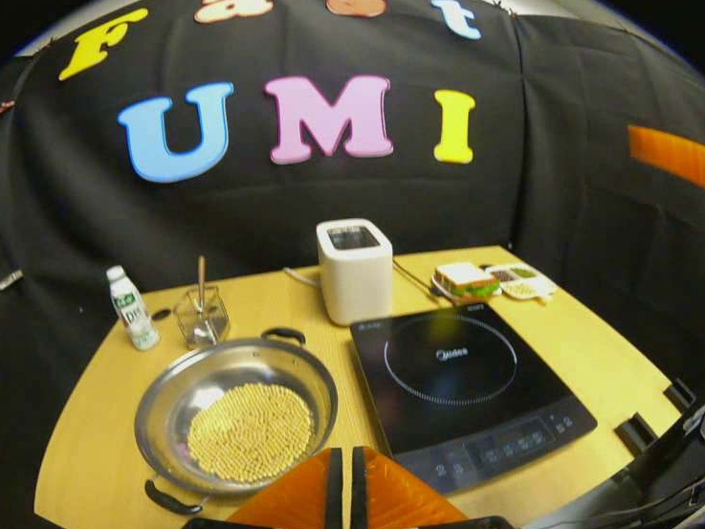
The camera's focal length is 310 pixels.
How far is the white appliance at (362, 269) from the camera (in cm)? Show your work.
Physical span ≈ 12.6 cm
Edges: (321, 274), (391, 267)
Span in pixels = √((391 - 321)² + (274 - 267)²) = 70 px
Depth = focal length · physical span / span in pixels = 310 · 12.6 / 70 = 55.8 cm
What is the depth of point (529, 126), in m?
0.792
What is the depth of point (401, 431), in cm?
31.9
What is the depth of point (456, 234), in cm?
101.5
